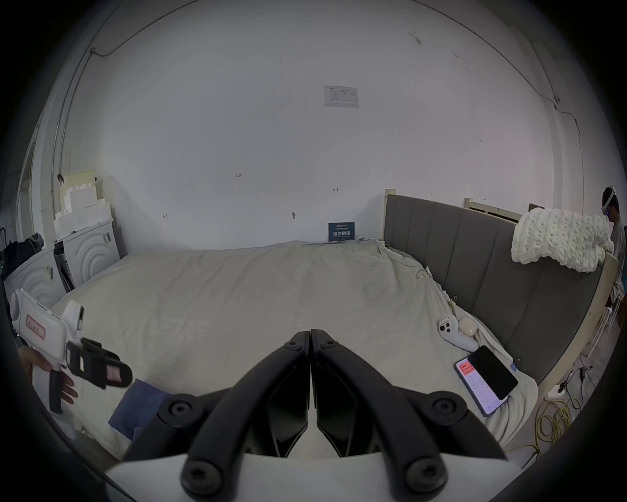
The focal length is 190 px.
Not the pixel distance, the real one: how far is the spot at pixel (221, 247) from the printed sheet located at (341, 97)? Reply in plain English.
1316 mm or so.
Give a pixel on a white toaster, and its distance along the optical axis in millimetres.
I can't tell, because I don't see any white toaster.
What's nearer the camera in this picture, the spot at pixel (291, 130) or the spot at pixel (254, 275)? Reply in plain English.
Going with the spot at pixel (254, 275).
